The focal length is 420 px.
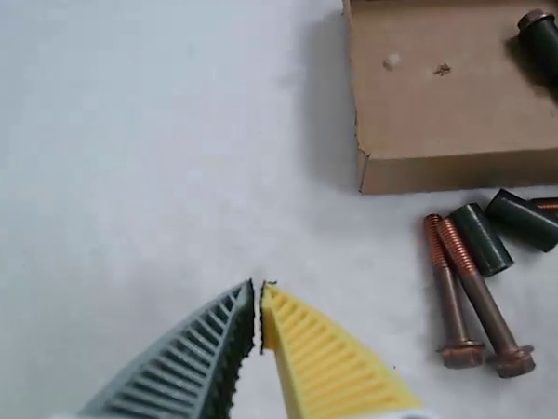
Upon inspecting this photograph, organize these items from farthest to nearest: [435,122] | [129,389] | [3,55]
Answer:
[3,55]
[435,122]
[129,389]

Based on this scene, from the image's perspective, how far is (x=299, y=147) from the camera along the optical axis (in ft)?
0.89

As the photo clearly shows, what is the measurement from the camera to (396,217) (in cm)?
24.1

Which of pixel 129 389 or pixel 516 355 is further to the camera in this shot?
pixel 516 355

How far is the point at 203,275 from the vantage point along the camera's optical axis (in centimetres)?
24.4

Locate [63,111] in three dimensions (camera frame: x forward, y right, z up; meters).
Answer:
(0.324, -0.165, 0.075)

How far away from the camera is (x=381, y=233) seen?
238 mm

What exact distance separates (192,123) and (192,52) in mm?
69

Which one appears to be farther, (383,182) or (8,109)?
(8,109)

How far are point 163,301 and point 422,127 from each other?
186mm

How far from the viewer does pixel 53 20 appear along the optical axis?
0.38m

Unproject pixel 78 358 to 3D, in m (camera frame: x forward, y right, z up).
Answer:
(0.235, -0.112, -0.084)

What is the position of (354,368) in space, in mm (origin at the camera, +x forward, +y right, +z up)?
(95, 17, -36)

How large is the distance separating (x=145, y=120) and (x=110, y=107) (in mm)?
35

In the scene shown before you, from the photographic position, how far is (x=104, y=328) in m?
0.24

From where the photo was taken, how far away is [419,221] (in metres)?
0.24

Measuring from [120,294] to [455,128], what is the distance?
22.2cm

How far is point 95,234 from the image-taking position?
26.9 cm

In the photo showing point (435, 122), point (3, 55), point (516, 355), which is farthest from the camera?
point (3, 55)

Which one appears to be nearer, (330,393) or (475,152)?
(330,393)

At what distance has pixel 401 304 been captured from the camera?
0.22 m

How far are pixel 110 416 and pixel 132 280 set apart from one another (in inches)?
7.09

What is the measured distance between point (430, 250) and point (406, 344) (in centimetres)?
5.1
